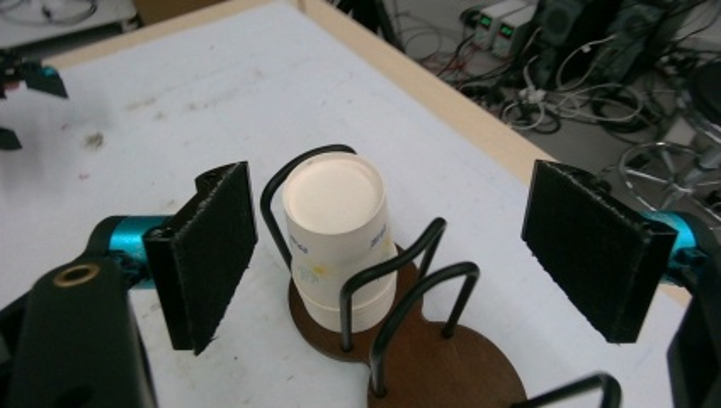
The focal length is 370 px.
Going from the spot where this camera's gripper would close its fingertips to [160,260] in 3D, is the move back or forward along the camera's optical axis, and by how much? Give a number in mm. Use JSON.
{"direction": "back", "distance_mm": 43}

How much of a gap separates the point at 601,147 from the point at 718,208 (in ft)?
1.294

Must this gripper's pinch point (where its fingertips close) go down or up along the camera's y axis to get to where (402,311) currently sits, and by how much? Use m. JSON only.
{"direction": "down", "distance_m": 0.041}

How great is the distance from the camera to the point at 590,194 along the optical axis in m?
0.083

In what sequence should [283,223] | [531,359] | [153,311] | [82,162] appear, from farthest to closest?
[82,162] > [283,223] > [153,311] > [531,359]

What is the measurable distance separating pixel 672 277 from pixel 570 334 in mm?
246

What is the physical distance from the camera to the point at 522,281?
30.7cm

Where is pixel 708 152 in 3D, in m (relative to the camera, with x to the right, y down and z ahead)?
(0.826, -0.122, 0.871)

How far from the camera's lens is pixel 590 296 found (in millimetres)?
83

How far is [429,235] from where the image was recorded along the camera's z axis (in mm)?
182

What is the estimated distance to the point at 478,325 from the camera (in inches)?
11.27

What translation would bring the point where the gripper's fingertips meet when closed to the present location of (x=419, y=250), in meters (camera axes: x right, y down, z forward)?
(0.019, 0.016, 0.065)

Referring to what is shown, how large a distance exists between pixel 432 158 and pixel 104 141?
1.214 ft

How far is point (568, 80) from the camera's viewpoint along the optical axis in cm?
155.6

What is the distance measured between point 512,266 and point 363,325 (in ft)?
0.465

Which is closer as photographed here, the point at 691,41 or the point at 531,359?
the point at 531,359

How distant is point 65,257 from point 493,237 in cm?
38.4

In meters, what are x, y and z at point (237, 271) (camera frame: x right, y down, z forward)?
(-0.032, 0.018, 0.096)

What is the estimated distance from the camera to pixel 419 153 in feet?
1.292

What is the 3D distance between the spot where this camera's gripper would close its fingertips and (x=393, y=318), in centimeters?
6.6

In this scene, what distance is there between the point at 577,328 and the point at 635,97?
1.572 m

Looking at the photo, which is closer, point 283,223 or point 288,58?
point 283,223

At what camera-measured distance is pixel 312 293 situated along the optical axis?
23.1 centimetres

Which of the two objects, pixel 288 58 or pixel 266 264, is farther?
pixel 288 58

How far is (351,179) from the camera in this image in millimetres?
198

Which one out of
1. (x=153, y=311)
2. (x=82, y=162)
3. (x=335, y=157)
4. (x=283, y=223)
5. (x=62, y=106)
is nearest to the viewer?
(x=335, y=157)

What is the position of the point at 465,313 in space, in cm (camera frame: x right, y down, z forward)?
(8.3, 8.7, 29.2)
